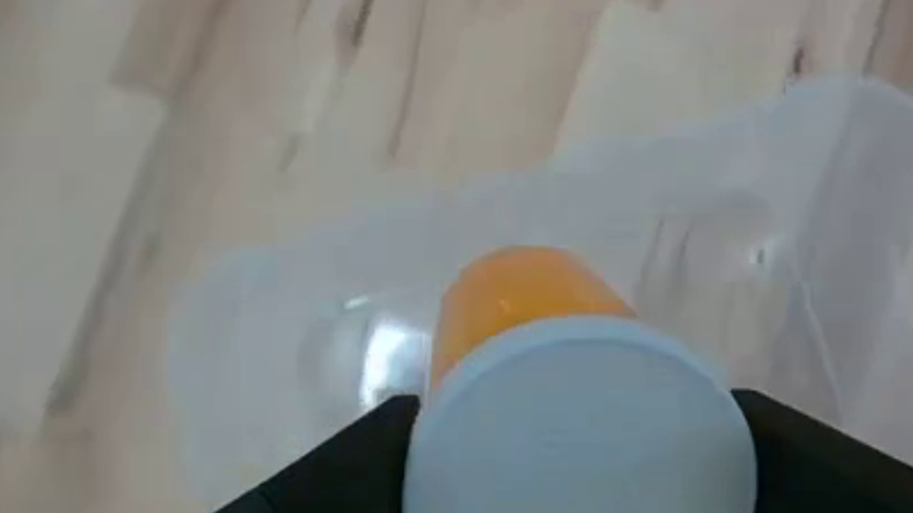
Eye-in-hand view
the white cap depth: 0.09 m
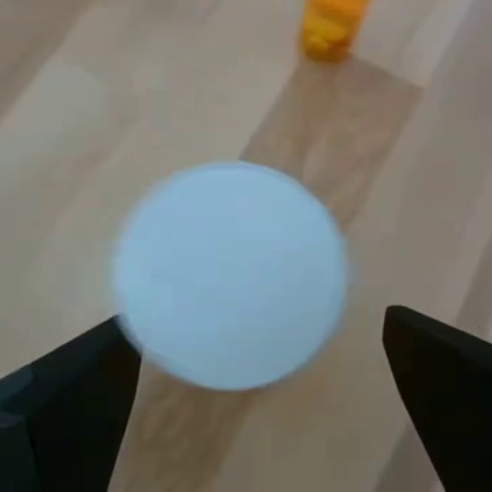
the orange bottle depth: 0.15 m
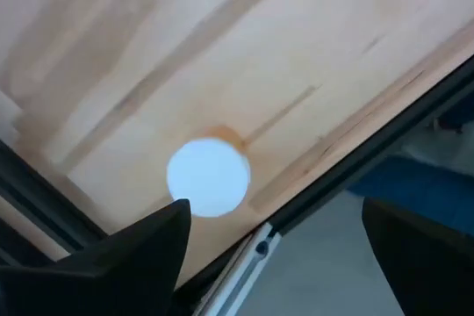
the pale round cap depth: 0.15 m
